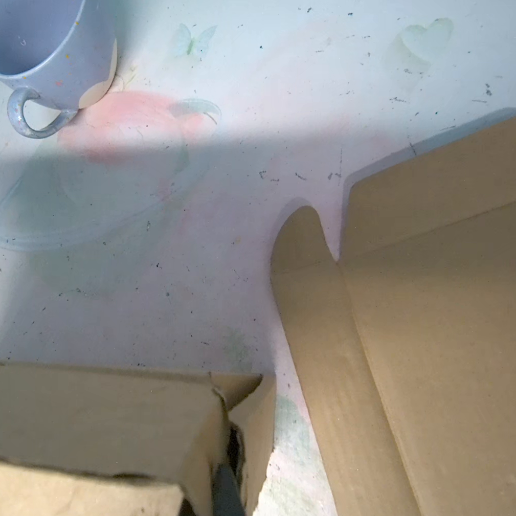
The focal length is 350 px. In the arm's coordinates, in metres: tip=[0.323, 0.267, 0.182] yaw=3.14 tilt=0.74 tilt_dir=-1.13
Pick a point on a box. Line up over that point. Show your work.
Box: at (490, 332)
Where the gripper would land: (290, 405)
Error right in the image: about 0.126 m
Error up in the image: about 0.046 m
Image right, in the arm's axes = (cos(yaw), sin(yaw)) = (cos(3.14), sin(3.14)) = (-1.000, 0.002)
Image up, in the arm's axes = (-sin(yaw), cos(yaw)) = (-0.002, -1.000)
Move = error right * image right + error up * image up = 0.126 * (-1.000, 0.002) + 0.046 * (-0.002, -1.000) = (-0.126, -0.046) m
Target = tip + move = (0.323, 0.267) + (-0.126, -0.046) = (0.197, 0.221) m
Distance to move = sqrt((-0.126)^2 + (-0.046)^2) = 0.134 m
Lined up to begin with (within 0.02 m)? 0.134 >= 0.02, so no
